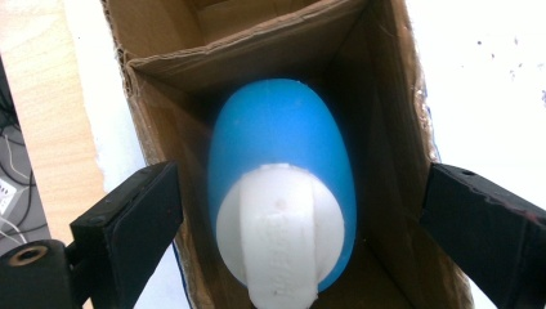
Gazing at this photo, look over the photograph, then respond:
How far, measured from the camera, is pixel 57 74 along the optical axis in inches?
11.28

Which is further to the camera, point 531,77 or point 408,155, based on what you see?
point 531,77

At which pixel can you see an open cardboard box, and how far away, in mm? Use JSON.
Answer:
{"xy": [256, 45], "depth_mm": 109}

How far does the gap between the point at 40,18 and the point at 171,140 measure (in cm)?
29.1

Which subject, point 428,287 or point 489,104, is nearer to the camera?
point 428,287

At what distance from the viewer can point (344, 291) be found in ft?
0.55

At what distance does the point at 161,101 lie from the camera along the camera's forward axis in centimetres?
11.5

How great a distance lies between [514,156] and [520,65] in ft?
0.27

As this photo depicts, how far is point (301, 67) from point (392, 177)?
0.08m

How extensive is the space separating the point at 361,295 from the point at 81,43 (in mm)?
323

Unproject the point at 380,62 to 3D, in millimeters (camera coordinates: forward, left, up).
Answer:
(112, -43, 37)

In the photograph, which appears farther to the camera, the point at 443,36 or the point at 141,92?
the point at 443,36

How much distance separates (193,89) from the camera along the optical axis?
0.14 meters

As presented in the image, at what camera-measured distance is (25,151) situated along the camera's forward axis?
3.178 ft

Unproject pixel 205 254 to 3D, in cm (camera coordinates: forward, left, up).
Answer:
(11.6, 2.8, -4.1)

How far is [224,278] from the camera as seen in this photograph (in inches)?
5.08

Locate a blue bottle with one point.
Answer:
(280, 135)

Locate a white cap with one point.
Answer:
(280,245)

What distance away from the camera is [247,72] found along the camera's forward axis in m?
0.14

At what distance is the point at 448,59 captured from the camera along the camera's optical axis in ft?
0.82
